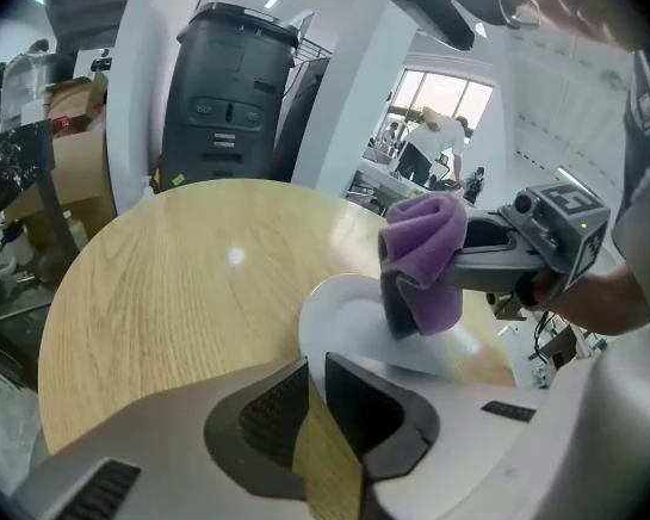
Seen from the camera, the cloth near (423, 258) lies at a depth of 9.9 cm.
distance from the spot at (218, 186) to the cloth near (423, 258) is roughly 31.9 cm
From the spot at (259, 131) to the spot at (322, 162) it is 38.0 cm.
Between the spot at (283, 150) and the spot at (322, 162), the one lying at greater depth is the spot at (283, 150).
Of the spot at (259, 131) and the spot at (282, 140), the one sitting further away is the spot at (282, 140).
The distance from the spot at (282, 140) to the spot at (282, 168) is 20.9 cm.
